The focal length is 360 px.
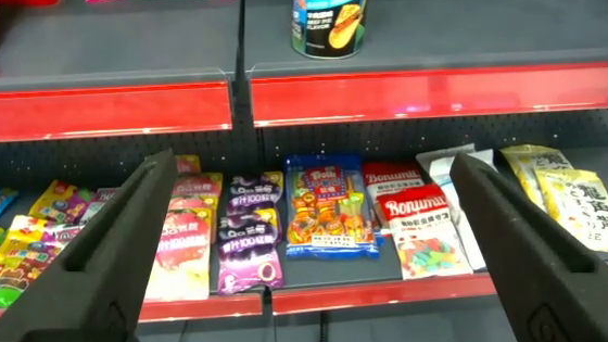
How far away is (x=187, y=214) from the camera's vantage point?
63.3cm

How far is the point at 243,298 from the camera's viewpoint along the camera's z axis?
0.58 metres

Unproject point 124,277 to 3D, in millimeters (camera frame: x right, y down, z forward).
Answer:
(-46, 27, 87)

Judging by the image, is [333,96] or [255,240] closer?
[333,96]

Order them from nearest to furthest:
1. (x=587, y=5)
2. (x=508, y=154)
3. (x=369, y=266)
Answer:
1. (x=587, y=5)
2. (x=369, y=266)
3. (x=508, y=154)

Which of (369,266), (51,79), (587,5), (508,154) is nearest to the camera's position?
(51,79)

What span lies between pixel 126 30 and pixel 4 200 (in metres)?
0.61

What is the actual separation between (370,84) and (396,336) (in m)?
0.83

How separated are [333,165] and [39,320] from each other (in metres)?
0.68

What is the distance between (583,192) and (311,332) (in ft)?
2.28

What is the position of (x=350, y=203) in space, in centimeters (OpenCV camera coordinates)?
(8.9, 6.4, 67.1)

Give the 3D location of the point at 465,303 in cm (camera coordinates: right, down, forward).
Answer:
(44.7, 36.8, 97.7)

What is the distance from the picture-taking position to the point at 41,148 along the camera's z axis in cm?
67.6

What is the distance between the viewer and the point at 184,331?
89.4 cm

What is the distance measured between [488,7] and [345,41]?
7.66 inches

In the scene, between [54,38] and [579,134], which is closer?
[54,38]

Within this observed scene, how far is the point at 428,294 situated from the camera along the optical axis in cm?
62.3

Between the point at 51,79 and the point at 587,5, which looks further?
the point at 587,5

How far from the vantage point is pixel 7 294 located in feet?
1.89

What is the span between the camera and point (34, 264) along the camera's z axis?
601mm

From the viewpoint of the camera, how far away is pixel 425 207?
653mm

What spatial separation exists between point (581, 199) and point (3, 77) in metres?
0.92

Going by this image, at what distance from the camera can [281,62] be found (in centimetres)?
29.9
